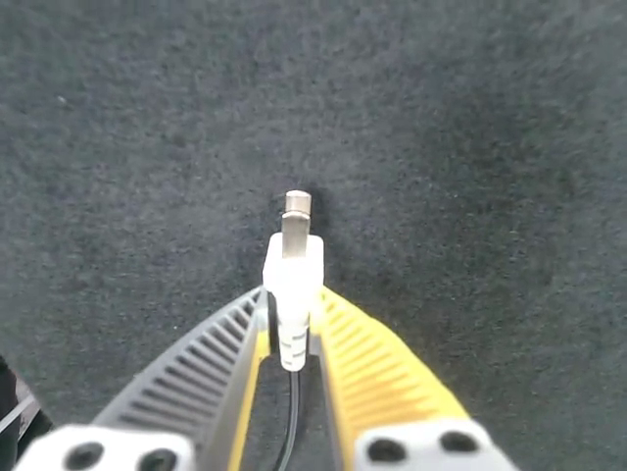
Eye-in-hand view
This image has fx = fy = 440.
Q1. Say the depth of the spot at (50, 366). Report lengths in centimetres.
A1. I'd estimate 15.5 centimetres.

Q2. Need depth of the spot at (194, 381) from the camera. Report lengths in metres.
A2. Maybe 0.089 metres.

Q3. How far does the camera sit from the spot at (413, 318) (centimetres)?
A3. 14.4 centimetres.

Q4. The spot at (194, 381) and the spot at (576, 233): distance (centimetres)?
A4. ~11.2 centimetres

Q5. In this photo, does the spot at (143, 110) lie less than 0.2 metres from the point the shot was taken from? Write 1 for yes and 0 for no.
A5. 1

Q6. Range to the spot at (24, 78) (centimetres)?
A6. The spot at (24, 78) sits about 10.9 centimetres away.

